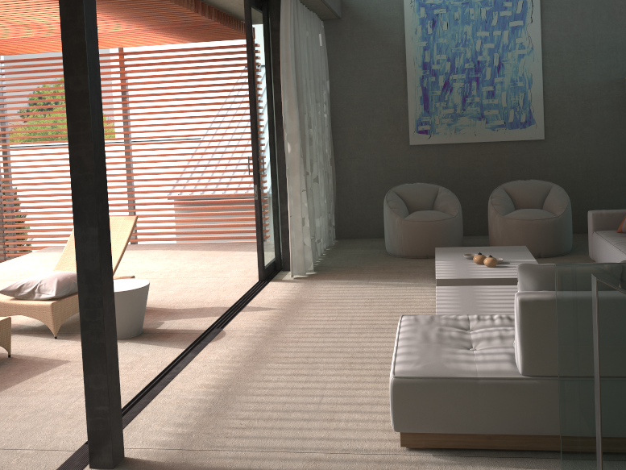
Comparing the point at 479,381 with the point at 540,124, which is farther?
the point at 540,124

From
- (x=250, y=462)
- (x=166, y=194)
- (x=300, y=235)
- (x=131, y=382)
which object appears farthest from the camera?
(x=166, y=194)

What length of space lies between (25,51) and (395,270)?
6070mm

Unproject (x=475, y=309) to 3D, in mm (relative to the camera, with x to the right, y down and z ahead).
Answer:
(1119, 510, 4955)

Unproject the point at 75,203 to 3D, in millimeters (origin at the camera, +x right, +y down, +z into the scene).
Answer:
(-1104, -148, 3331)

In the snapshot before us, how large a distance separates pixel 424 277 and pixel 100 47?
222 inches

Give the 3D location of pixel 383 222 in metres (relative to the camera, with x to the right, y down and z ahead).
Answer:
(0.94, -0.17, 9.56)

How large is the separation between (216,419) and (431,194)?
5187mm

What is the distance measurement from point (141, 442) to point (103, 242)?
1.10m

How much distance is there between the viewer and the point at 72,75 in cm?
323

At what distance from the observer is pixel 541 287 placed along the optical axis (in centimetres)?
338

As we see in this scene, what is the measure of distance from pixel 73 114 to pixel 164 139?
634 inches

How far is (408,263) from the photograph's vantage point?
7.87 meters

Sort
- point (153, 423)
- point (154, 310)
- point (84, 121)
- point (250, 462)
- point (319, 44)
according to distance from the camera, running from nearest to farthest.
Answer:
point (84, 121) → point (250, 462) → point (153, 423) → point (154, 310) → point (319, 44)

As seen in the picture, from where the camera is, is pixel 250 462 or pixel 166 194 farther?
pixel 166 194

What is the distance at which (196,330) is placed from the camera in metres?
5.79

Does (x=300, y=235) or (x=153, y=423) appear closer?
(x=153, y=423)

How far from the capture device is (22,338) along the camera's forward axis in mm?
5825

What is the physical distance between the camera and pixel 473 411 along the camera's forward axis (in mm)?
3390

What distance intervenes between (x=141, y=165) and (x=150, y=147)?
3.71 feet

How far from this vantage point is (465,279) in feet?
19.4

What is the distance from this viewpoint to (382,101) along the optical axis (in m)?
9.31

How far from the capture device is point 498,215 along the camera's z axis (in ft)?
26.1
